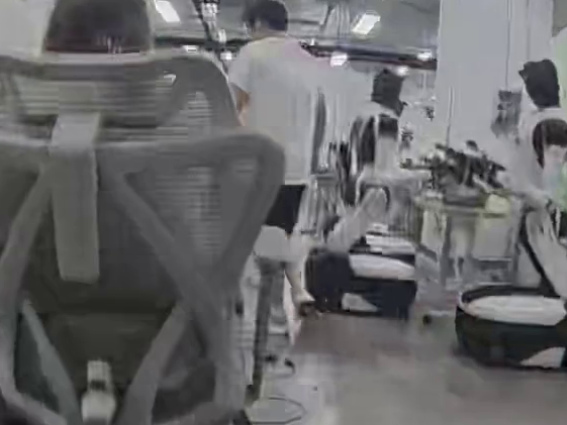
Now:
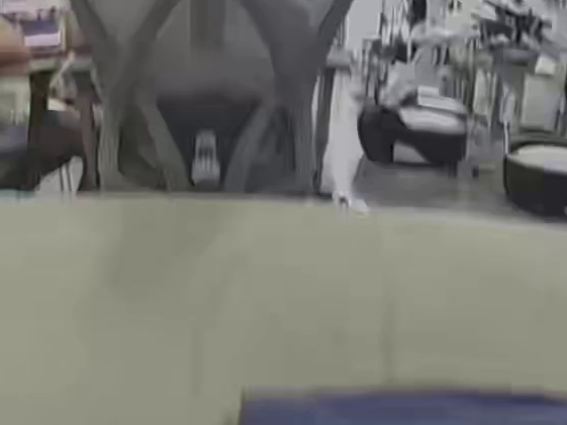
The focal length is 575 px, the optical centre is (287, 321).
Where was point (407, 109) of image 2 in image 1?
[356, 255]
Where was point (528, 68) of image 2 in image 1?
[479, 207]
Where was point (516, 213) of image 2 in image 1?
[470, 366]
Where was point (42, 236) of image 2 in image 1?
out of view
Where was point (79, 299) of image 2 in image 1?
out of view
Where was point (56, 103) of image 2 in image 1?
out of view
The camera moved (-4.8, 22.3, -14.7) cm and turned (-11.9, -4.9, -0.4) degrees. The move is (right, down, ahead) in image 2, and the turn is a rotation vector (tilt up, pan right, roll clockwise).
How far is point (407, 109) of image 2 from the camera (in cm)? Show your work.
Same point in image 1: (356, 255)
Lens distortion: too large to triangulate
Depth ≈ 351.4 cm
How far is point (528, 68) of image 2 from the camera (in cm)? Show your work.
Same point in image 1: (479, 207)
Lens distortion: too large to triangulate
Depth ≈ 315.4 cm
